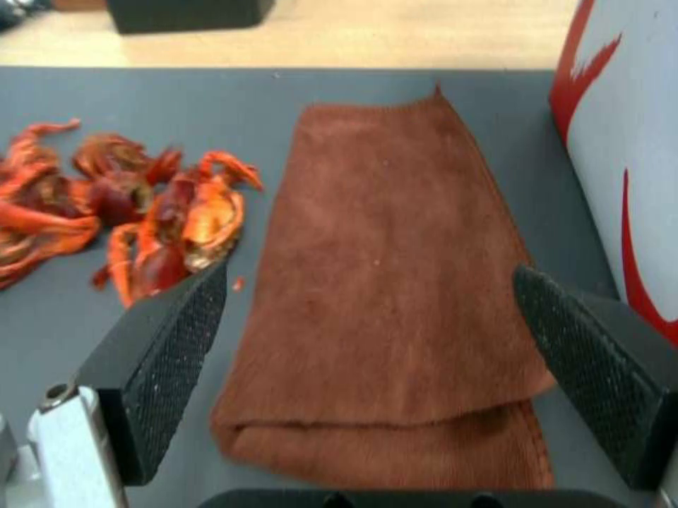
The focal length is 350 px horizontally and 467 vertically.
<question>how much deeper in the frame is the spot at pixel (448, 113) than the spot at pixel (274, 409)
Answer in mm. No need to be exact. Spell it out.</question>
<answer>One hundred sixteen millimetres.</answer>
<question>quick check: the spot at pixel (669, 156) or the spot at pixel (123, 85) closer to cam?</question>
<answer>The spot at pixel (669, 156).</answer>
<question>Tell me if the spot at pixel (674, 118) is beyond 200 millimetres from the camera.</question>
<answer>No.</answer>
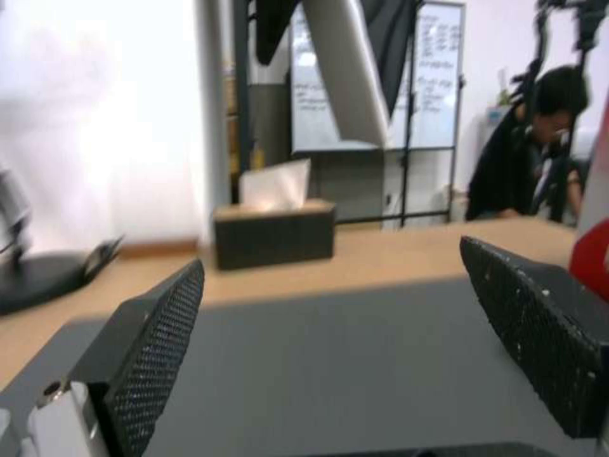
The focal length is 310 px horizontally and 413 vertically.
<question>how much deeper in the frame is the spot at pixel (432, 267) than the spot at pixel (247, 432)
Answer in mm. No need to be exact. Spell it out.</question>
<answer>Two hundred seventy-eight millimetres.</answer>
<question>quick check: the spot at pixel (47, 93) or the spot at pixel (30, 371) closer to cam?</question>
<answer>The spot at pixel (30, 371).</answer>
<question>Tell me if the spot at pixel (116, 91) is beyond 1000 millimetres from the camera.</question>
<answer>No.</answer>
